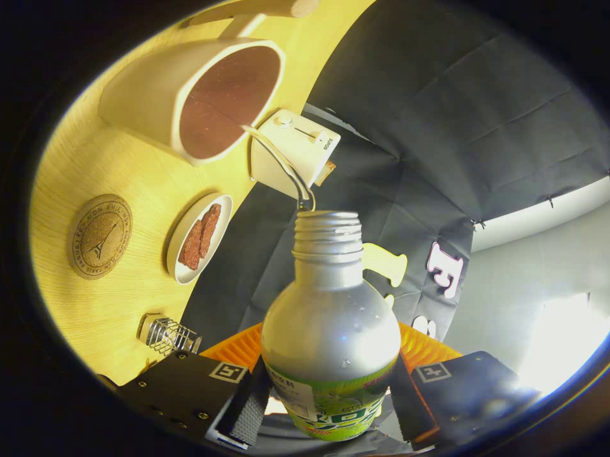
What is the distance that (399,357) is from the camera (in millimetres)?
75

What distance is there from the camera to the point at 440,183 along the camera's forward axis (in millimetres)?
1030

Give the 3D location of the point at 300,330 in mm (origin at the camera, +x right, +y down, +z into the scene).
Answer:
(-3, 44, 71)

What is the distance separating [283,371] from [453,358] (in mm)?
76

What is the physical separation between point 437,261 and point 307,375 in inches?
45.46

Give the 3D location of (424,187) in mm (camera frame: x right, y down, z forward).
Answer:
(673, -280, 1034)

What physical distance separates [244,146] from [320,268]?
0.341m

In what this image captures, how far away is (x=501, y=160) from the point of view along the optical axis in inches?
28.02

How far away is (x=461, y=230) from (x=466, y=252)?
7.09 inches

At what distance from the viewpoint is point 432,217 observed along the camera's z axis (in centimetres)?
100.5

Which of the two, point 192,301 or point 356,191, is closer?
point 192,301

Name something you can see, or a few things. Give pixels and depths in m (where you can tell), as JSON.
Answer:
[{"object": "coaster", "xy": [100, 237]}, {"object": "cup", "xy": [199, 95]}, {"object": "desk", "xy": [111, 304]}, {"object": "bottle", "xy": [330, 317], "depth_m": 0.071}]

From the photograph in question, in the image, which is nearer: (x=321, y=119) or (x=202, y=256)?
(x=202, y=256)

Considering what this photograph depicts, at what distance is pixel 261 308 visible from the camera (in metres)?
0.633

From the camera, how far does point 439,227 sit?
1.014 metres

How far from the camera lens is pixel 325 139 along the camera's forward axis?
1.236 ft

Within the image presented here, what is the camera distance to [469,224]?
117.6 cm

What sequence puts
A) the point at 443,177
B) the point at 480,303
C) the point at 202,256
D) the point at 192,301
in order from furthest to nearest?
1. the point at 480,303
2. the point at 443,177
3. the point at 192,301
4. the point at 202,256
